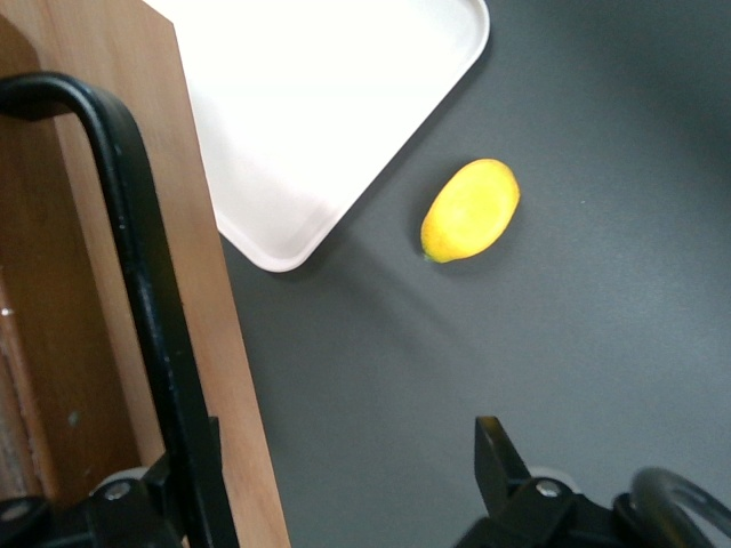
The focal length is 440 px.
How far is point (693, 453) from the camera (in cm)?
35.1
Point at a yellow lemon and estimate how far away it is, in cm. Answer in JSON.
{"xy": [471, 210], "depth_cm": 31.5}
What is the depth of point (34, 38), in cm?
12.8
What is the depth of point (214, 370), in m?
0.181
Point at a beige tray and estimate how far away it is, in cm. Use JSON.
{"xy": [331, 103], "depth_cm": 35.8}
